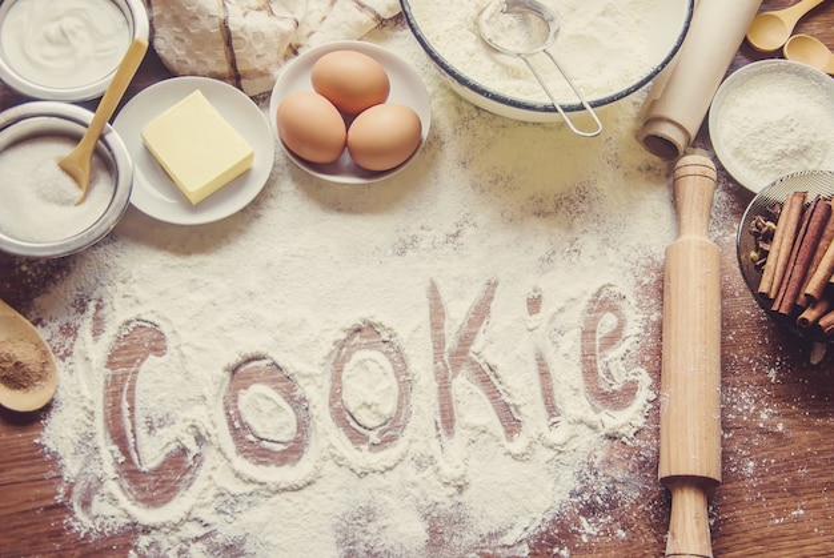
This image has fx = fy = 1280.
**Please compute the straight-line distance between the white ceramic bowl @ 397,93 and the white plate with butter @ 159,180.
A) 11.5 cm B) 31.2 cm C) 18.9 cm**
C)

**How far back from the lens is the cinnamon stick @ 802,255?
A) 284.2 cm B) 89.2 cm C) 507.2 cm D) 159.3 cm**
B)

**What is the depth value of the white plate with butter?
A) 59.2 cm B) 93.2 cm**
B)

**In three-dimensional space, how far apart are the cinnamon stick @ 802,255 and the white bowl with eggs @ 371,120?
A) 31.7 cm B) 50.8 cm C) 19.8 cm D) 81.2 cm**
A)

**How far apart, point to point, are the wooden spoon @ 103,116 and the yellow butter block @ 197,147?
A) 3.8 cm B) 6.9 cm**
B)

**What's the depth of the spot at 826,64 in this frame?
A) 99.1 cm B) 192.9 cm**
A)

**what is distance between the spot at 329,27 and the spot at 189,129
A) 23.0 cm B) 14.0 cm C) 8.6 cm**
B)

